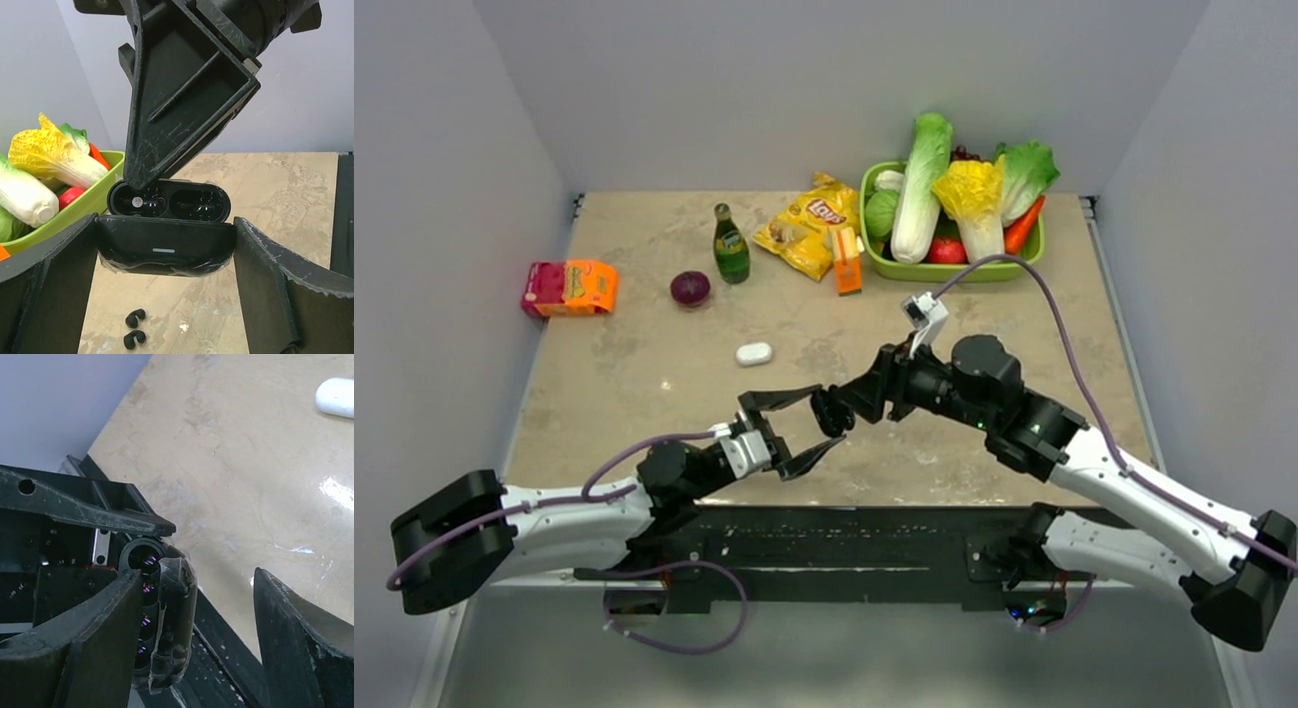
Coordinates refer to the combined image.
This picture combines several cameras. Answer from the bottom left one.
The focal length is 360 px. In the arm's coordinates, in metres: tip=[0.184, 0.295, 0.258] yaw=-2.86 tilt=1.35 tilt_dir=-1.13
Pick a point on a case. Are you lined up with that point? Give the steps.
Case: pixel (347, 397)
Where the gripper would land if it went straight down: (197, 576)
Gap right in the picture ≈ 0.044 m
Gap up in the picture ≈ 0.237 m
Picture right, in the arm's axes = (cos(yaw), sin(yaw)) = (cos(-2.86), sin(-2.86)) = (-0.961, -0.278)
Picture up, in the arm's axes = (-sin(yaw), cos(yaw)) = (0.278, -0.961)
Move = gap right × picture right + gap up × picture up = 0.044 × (-0.961, -0.278) + 0.237 × (0.278, -0.961) = (0.024, -0.240) m
New position = tip + move = (0.184, 0.295) + (0.024, -0.240) = (0.208, 0.055) m
Distance to move = √(0.024² + (-0.240)²) = 0.241 m
Lined up (within 0.02 m)? 0.241 ≥ 0.02, so no
